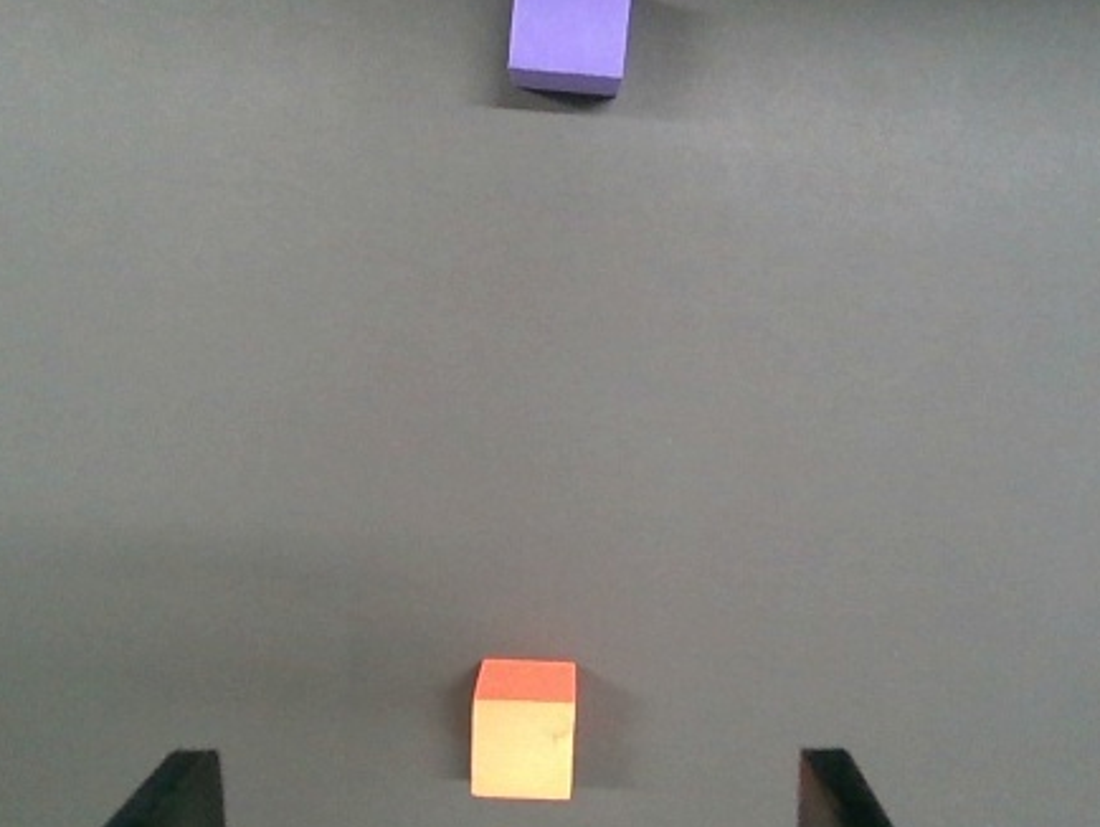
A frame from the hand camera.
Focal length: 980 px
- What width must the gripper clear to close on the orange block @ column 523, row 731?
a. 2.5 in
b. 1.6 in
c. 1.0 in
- a. 2.5 in
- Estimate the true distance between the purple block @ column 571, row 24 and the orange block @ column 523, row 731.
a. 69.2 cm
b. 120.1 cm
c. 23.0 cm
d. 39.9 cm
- d. 39.9 cm
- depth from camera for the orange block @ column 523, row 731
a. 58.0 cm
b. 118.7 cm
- a. 58.0 cm
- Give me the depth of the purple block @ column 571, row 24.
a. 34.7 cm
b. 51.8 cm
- b. 51.8 cm
